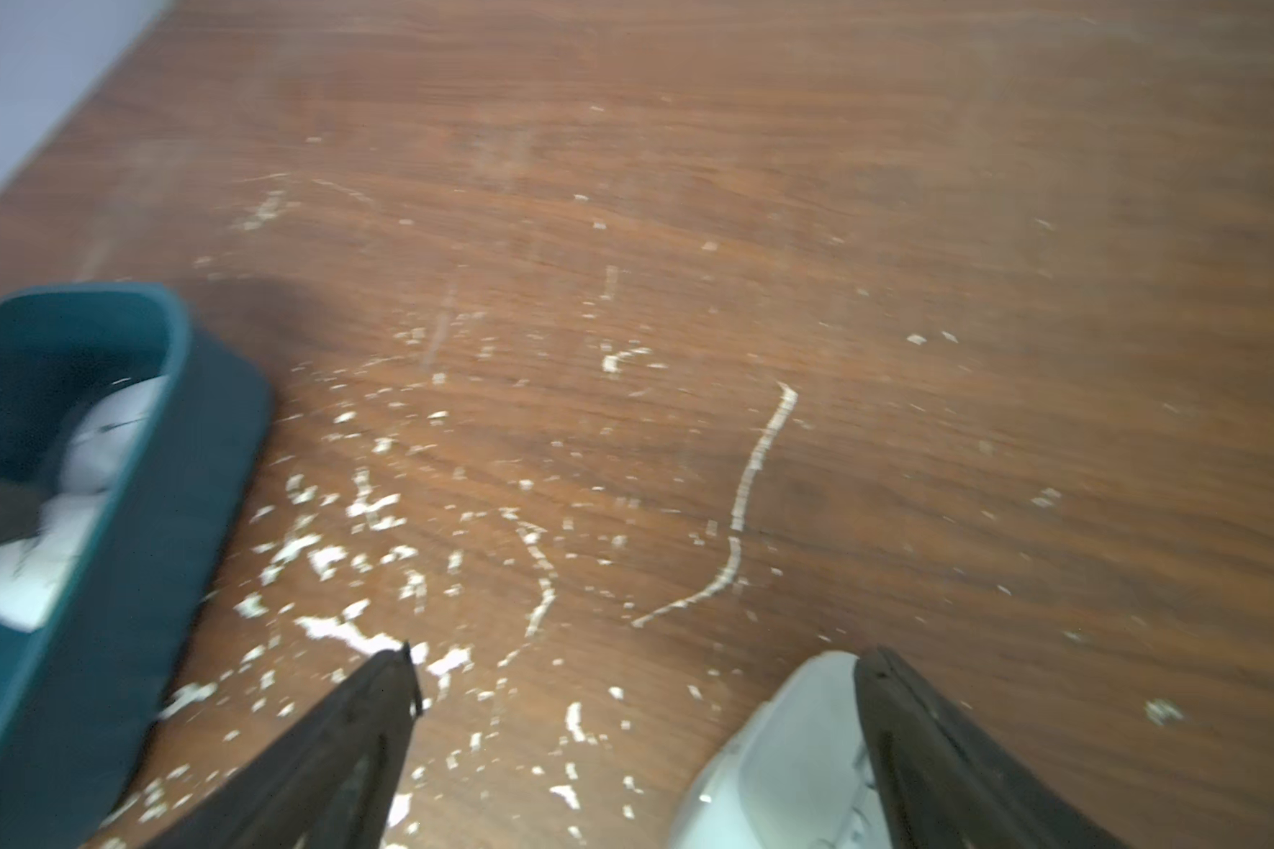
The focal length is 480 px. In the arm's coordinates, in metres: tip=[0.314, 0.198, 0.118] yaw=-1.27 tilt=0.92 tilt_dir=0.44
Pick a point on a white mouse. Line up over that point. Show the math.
White mouse: at (107, 430)
Spot straight below the gripper: (671, 674)
Gap right in the image ≈ -0.286 m
Gap up in the image ≈ 0.101 m
Image right, in the arm's axes = (cos(yaw), sin(yaw)) = (cos(-1.27), sin(-1.27)) = (0.296, -0.955)
Image up, in the arm's axes = (-sin(yaw), cos(yaw)) = (0.955, 0.296)
Move = gap right * image right + gap up * image up = -0.286 * (0.296, -0.955) + 0.101 * (0.955, 0.296) = (0.012, 0.303) m
Goal = tip + move = (0.314, 0.198) + (0.012, 0.303) = (0.326, 0.501) m
Length of the move = sqrt(0.012^2 + 0.303^2) = 0.303 m
Already lined up (within 0.02 m)? 0.303 >= 0.02, so no
